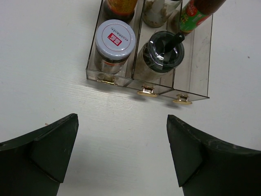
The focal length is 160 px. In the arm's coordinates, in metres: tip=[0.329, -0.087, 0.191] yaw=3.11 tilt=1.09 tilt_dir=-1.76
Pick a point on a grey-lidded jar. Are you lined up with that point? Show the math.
Grey-lidded jar: pixel (115, 38)
Where the gripper would land, going straight down: (99, 123)
Offset right in the picture ≈ 0.007 m
Offset up in the picture ≈ 0.124 m
Picture right, in the arm's axes = (cos(yaw), sin(yaw)) = (cos(3.11), sin(3.11)) = (-1.000, 0.032)
Picture up, in the arm's axes = (-sin(yaw), cos(yaw)) = (-0.032, -1.000)
Move = offset right · picture right + offset up · picture up = 0.007 · (-1.000, 0.032) + 0.124 · (-0.032, -1.000) = (-0.011, -0.124) m
Goal = tip + move = (0.329, -0.087) + (-0.011, -0.124) = (0.318, -0.211) m
Distance to move = √((-0.011)² + (-0.124)²) = 0.124 m
Lined up (within 0.02 m)? 0.124 ≥ 0.02, so no
